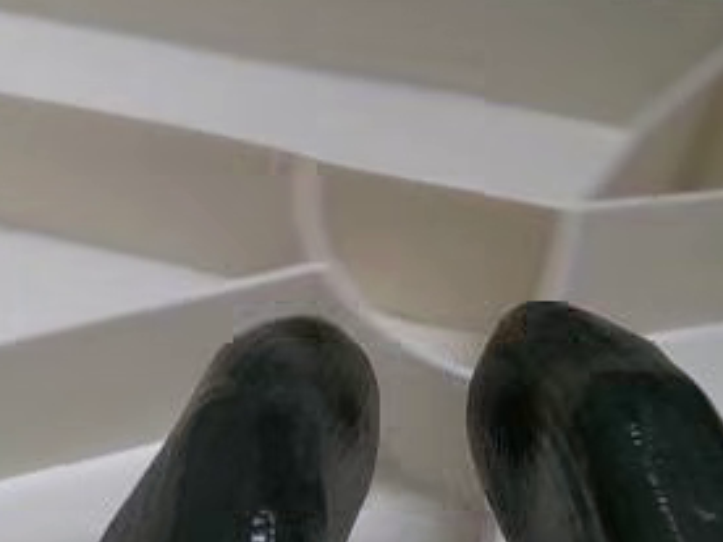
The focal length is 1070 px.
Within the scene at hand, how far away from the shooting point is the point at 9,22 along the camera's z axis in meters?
0.19

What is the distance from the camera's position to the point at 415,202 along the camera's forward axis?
137mm

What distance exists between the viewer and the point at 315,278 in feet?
0.43

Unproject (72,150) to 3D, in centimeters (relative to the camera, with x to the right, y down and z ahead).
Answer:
(-4.2, -1.8, 15.4)

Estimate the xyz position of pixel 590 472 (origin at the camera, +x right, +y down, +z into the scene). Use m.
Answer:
(0.015, 0.013, 0.071)

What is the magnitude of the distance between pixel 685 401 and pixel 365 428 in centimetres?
2.7

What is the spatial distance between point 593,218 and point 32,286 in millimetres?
80

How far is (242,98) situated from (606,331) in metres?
0.11

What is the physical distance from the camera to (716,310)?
0.15 m

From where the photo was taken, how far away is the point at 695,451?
0.07 meters

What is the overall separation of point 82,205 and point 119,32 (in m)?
0.05

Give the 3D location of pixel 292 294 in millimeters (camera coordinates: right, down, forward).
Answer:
(-9, 3, 132)

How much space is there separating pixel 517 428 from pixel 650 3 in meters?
0.10

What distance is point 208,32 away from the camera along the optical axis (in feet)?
0.61

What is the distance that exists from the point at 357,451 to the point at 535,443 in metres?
0.01

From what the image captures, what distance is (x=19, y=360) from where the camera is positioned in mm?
127

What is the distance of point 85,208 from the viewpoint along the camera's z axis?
15.9cm

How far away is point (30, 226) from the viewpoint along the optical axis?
0.16 metres
